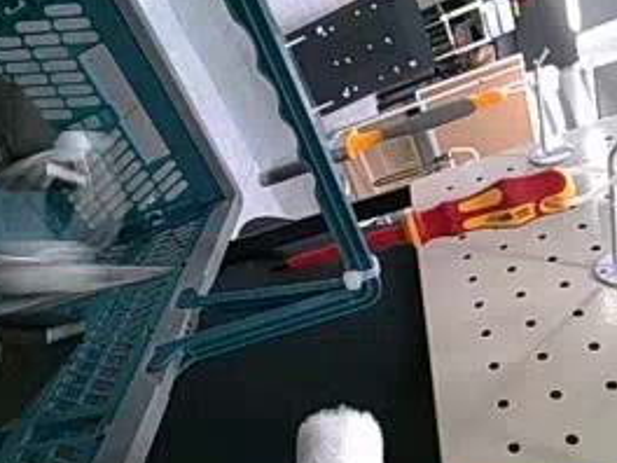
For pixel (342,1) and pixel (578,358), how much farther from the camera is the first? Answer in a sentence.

That's about 4.62 metres.

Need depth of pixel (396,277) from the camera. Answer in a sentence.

It's 0.46 metres away.

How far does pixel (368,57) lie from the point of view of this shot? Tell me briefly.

Roughly 4.90 metres.

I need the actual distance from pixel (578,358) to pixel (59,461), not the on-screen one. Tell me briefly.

About 0.29 metres.

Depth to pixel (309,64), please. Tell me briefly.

4.92 metres or so.

